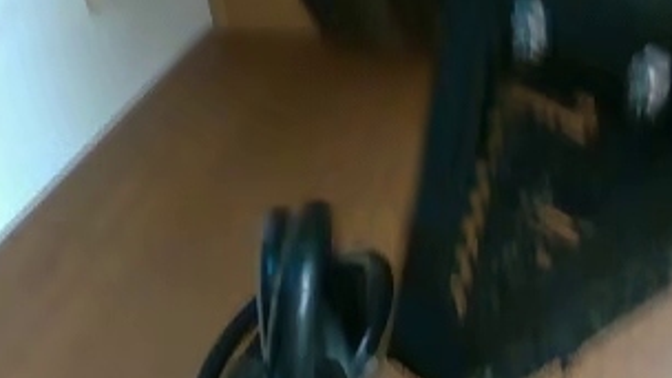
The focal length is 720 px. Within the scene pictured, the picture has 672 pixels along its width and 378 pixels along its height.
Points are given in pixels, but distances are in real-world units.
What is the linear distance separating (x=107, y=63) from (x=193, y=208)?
228 millimetres

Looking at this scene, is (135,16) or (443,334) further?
(135,16)

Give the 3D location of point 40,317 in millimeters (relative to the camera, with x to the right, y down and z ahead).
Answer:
(-242, 105, 582)

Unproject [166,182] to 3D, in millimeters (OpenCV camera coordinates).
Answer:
(-169, -7, 712)

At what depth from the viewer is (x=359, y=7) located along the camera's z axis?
0.645ft

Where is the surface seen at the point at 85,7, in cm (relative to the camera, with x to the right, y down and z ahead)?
(-26.7, -19.3, 73.9)

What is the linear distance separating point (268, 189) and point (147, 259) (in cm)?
13.4

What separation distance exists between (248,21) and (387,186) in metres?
0.43

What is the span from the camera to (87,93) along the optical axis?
758mm

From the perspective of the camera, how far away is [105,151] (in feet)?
2.52

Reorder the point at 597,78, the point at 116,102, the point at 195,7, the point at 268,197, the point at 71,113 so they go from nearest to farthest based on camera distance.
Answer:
the point at 597,78 < the point at 268,197 < the point at 71,113 < the point at 116,102 < the point at 195,7

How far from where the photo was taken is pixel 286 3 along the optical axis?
949 millimetres

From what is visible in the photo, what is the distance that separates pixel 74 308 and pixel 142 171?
0.618 ft

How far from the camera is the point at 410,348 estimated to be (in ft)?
0.43

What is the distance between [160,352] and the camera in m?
0.54

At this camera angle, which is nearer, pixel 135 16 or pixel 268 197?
pixel 268 197

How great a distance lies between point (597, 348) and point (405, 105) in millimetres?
352

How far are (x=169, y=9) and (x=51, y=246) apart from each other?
36.9 centimetres

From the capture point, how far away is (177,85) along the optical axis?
34.27 inches

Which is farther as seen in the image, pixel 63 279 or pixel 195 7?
pixel 195 7

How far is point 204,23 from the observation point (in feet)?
3.20

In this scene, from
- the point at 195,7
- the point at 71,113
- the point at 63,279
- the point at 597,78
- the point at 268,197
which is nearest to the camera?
the point at 597,78

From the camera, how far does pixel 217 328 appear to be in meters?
0.56
